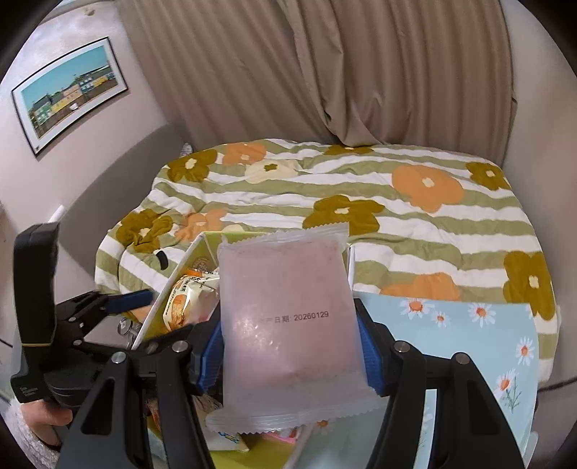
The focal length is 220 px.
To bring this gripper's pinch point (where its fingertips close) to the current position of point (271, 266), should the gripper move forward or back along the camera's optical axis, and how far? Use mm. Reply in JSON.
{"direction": "back", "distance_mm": 28}

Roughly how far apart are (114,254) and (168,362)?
0.96 m

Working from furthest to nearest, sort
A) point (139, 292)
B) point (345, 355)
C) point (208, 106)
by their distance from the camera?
point (208, 106) > point (139, 292) > point (345, 355)

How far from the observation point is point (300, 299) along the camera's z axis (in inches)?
3.61

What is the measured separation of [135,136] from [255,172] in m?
0.88

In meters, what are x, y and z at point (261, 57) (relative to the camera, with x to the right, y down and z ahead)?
(-0.145, -0.996, 0.854)

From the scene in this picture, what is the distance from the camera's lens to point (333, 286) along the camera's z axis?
0.314 ft

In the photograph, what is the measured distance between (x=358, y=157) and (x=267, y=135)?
0.67 meters

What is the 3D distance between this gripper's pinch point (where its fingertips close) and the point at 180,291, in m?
0.20

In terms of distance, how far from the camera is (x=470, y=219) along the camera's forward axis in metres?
0.56

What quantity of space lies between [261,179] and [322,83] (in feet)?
1.87

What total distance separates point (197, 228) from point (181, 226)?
0.277 feet

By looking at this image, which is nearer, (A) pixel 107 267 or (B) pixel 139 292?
(B) pixel 139 292

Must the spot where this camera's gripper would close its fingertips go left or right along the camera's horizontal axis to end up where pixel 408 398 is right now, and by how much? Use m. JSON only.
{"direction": "right", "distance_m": 0.033}

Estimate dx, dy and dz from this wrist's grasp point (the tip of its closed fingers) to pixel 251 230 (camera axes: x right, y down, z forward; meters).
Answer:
(-0.137, -0.090, 0.679)

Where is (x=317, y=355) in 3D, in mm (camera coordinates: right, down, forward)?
(12, 44, 81)

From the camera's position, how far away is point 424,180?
0.69 m

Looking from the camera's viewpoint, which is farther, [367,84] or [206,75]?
[206,75]

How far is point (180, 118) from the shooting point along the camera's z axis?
46.76 inches

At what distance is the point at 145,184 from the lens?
1064 millimetres

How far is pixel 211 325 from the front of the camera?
0.09 meters

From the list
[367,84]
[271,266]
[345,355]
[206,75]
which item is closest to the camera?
[345,355]

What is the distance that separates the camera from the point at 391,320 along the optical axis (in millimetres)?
306

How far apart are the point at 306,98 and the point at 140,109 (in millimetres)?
1069

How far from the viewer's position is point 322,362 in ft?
0.26

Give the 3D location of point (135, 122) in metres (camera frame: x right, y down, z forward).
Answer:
(-0.974, -0.779, 0.989)

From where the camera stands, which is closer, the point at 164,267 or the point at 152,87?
the point at 164,267
